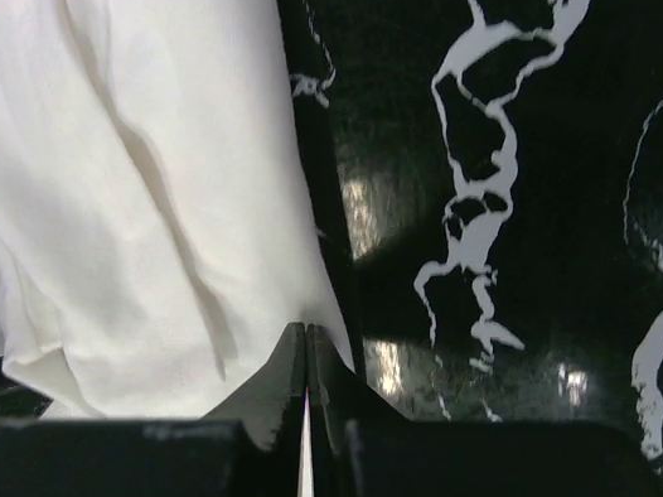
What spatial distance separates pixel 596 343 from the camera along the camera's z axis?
0.124 meters

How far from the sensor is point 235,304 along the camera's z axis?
144mm

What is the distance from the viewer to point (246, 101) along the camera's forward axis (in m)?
0.122

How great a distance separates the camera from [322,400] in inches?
3.45

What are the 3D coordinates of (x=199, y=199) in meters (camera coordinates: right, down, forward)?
(-0.036, -0.013, 0.135)

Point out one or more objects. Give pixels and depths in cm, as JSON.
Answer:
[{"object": "white t-shirt", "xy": [130, 153], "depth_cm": 14.1}]

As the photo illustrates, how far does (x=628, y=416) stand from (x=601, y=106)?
0.078m

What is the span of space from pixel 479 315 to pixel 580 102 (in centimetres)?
5.7

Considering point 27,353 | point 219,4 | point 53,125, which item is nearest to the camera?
point 219,4

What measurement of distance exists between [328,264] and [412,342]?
33mm

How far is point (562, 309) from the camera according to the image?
0.407ft

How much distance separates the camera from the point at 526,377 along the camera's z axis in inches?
5.28

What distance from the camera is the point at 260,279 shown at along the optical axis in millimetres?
139

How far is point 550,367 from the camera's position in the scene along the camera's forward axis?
0.131 metres

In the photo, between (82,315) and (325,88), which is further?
(82,315)

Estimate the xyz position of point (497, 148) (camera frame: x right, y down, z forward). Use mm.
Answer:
(39, -23, 118)

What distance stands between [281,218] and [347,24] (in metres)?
0.050

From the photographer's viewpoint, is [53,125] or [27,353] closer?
[53,125]
